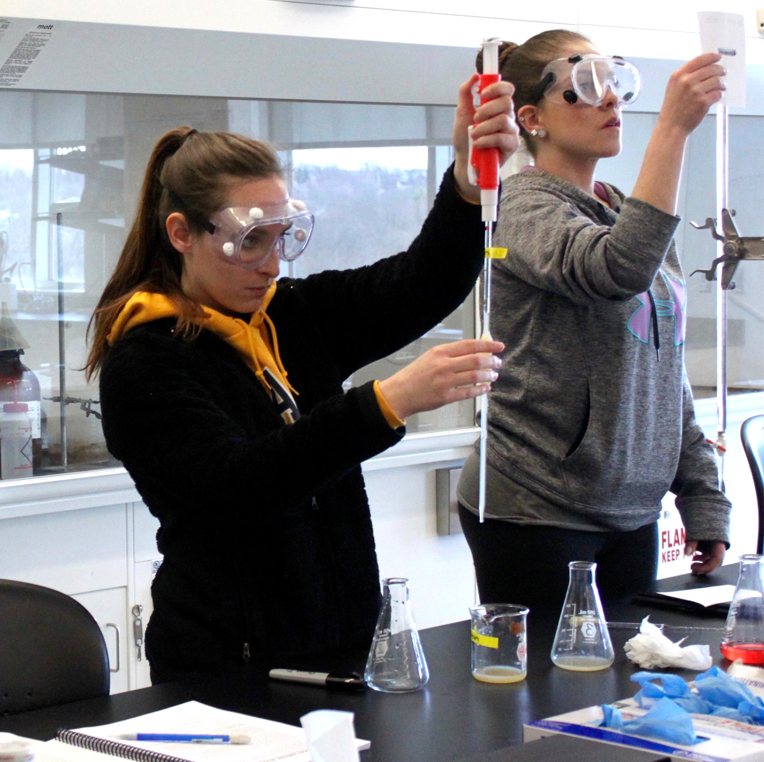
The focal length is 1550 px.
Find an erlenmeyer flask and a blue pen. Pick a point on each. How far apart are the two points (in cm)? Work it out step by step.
Erlenmeyer flask: pixel (396, 644), depth ≈ 184.5 cm
Blue pen: pixel (184, 737), depth ≈ 166.8 cm
Offset in the image plane ≈ 23.9 cm
Depth offset = 184.5 - 166.8 = 17.7 cm
Straight-line distance = sqrt(offset in the image plane^2 + depth offset^2) = sqrt(23.9^2 + 17.7^2) = 29.7 cm
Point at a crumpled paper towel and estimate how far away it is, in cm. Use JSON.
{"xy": [664, 650], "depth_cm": 188.7}
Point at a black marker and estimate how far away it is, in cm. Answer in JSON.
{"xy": [318, 679], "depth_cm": 185.1}
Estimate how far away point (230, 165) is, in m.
2.10
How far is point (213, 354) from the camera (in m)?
2.09
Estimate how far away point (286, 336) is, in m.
2.22
